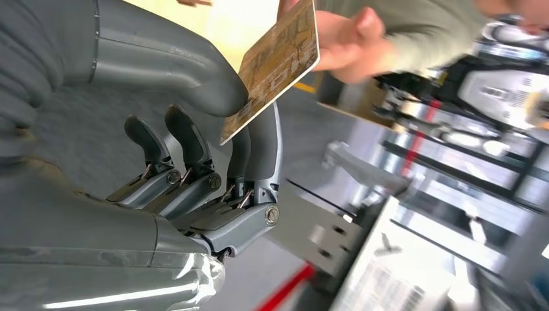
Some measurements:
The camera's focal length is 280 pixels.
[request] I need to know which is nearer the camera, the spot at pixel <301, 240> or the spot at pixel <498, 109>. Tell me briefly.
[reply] The spot at pixel <301, 240>, it seems.
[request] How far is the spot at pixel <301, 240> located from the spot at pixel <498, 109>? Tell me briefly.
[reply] Around 195 cm, point to point.
